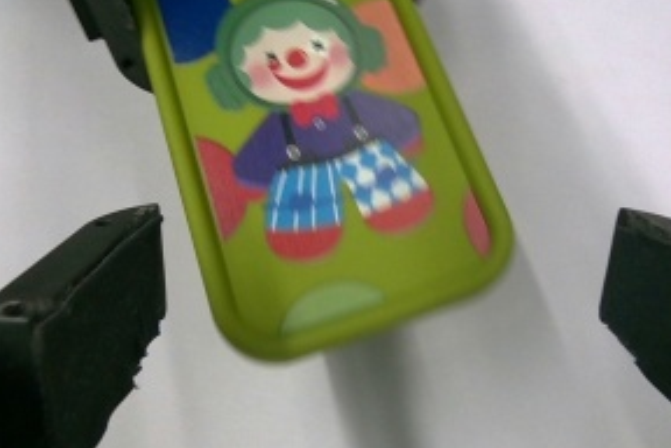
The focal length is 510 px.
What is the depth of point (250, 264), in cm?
11.9
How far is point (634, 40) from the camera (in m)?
0.23
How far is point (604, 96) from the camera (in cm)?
21.3
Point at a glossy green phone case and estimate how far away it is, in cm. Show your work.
Location: (352, 225)
Endpoints: (171, 141), (441, 69)
Apparent size = √((441 - 171)² + (141 - 69)²) = 279 px
Real size ≈ 7.3 cm
Distance from the camera = focal length · real size / apparent size = 510 · 7.3 / 279 = 13.3 cm
